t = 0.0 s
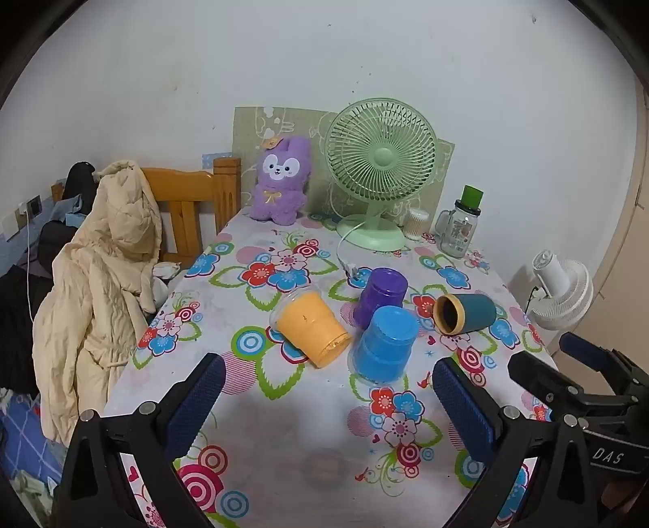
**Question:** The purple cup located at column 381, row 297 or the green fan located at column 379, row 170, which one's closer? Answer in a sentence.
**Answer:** Between the purple cup located at column 381, row 297 and the green fan located at column 379, row 170, the nearer to the camera turns out to be the purple cup.

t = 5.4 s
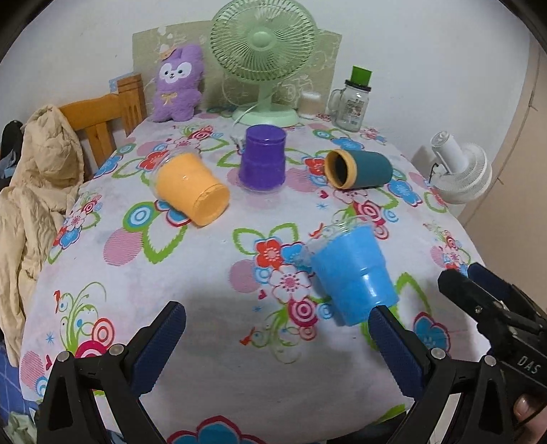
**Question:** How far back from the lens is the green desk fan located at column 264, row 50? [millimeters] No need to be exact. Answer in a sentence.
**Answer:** The distance between the lens and the green desk fan located at column 264, row 50 is 327mm.

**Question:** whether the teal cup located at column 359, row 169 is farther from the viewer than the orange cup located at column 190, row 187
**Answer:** yes

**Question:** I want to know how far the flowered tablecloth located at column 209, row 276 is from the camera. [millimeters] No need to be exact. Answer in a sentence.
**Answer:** In this image, the depth of the flowered tablecloth located at column 209, row 276 is roughly 207mm.

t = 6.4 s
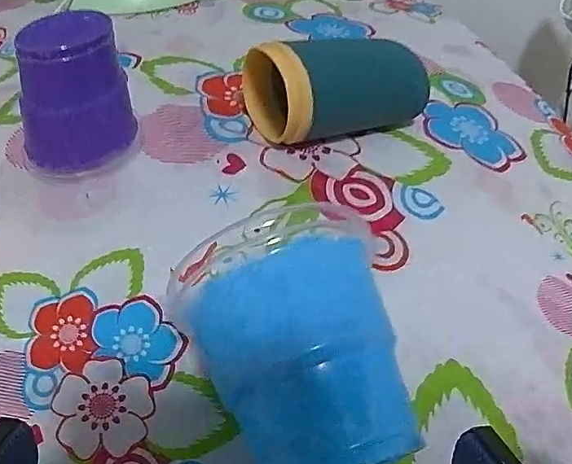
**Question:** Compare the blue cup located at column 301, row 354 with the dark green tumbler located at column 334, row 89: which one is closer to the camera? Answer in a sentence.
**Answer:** Weighing the blue cup located at column 301, row 354 against the dark green tumbler located at column 334, row 89 for camera distance, the nearer is the blue cup.

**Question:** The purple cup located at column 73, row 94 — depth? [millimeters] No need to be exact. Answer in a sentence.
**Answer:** In this image, the depth of the purple cup located at column 73, row 94 is roughly 233mm.

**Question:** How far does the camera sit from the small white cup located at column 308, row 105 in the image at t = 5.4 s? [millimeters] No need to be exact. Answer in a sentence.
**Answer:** From where the picture was taken, the small white cup located at column 308, row 105 in the image at t = 5.4 s is about 548mm away.

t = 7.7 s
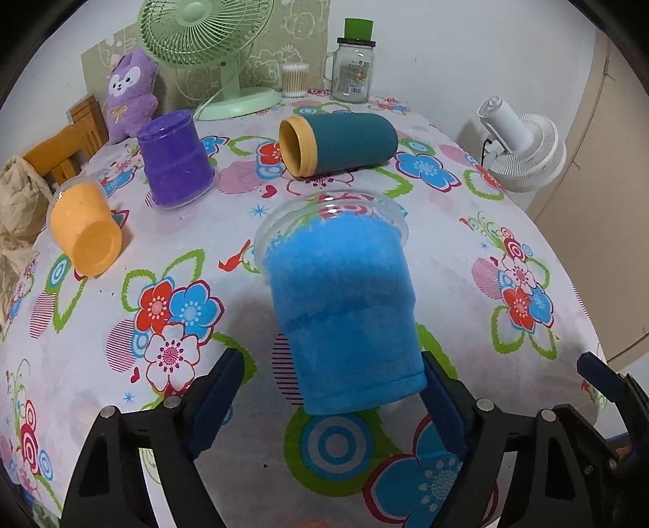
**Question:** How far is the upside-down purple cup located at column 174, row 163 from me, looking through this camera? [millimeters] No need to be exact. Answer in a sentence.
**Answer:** The z-distance from the camera to the upside-down purple cup located at column 174, row 163 is 163mm.

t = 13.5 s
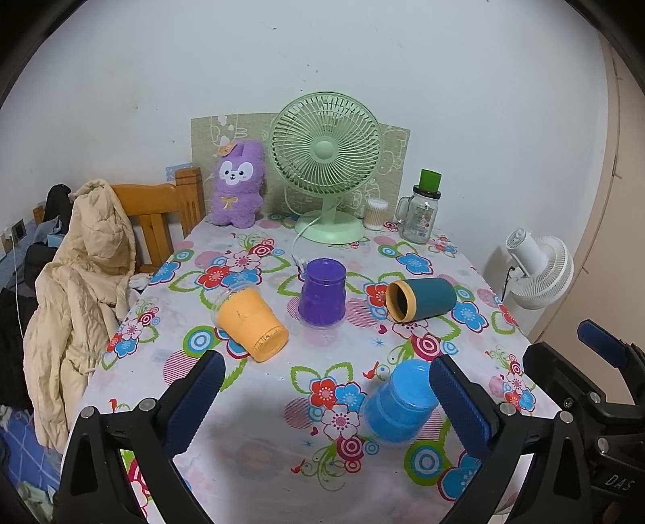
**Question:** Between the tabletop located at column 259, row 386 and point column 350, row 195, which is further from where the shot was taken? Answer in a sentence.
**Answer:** Of point column 350, row 195 and the tabletop located at column 259, row 386, the camera is farther from point column 350, row 195.

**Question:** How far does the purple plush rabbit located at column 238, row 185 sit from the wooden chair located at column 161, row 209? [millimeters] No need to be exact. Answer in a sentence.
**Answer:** Taking depth into account, the wooden chair located at column 161, row 209 and the purple plush rabbit located at column 238, row 185 are 283mm apart.

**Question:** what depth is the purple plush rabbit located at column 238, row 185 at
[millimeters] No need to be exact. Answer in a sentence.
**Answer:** The purple plush rabbit located at column 238, row 185 lies at roughly 540mm from the camera.

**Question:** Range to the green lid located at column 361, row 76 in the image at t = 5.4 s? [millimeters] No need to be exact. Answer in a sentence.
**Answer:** Looking through the camera, the green lid located at column 361, row 76 in the image at t = 5.4 s is about 443mm away.

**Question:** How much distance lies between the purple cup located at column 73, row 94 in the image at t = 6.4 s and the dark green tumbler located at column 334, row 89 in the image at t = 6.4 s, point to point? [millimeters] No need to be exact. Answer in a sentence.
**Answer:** Between the purple cup located at column 73, row 94 in the image at t = 6.4 s and the dark green tumbler located at column 334, row 89 in the image at t = 6.4 s, the distance is 142mm.

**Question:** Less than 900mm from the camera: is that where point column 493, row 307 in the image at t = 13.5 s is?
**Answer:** yes

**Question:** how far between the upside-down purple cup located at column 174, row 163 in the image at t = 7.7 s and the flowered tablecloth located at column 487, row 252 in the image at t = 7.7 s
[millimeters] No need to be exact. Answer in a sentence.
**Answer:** The vector from the upside-down purple cup located at column 174, row 163 in the image at t = 7.7 s to the flowered tablecloth located at column 487, row 252 in the image at t = 7.7 s has a length of 279mm.

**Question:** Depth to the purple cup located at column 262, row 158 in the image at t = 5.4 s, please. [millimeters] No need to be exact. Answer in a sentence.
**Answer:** Along the camera's viewing axis, the purple cup located at column 262, row 158 in the image at t = 5.4 s is 272mm out.

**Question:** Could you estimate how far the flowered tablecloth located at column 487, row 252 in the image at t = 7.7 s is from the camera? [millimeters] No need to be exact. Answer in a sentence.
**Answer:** The flowered tablecloth located at column 487, row 252 in the image at t = 7.7 s sits 185mm from the camera.

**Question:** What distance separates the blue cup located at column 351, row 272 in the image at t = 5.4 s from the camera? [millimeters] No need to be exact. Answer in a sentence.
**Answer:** The depth of the blue cup located at column 351, row 272 in the image at t = 5.4 s is 159mm.

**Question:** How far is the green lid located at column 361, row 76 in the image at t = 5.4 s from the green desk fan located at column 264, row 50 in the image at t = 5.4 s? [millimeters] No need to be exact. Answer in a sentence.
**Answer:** The direct distance between the green lid located at column 361, row 76 in the image at t = 5.4 s and the green desk fan located at column 264, row 50 in the image at t = 5.4 s works out to 273mm.

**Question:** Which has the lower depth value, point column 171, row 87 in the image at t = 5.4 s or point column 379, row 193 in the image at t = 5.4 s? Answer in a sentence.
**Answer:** Of point column 171, row 87 in the image at t = 5.4 s and point column 379, row 193 in the image at t = 5.4 s, nearest the camera position is point column 379, row 193 in the image at t = 5.4 s.

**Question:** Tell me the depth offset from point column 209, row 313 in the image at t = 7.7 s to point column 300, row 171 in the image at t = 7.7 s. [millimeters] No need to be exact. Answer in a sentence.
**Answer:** From the camera, point column 300, row 171 in the image at t = 7.7 s is more distant than point column 209, row 313 in the image at t = 7.7 s by 60mm.

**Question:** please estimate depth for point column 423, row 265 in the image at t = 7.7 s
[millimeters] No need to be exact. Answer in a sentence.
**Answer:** The picture puts point column 423, row 265 in the image at t = 7.7 s at a depth of 171mm.

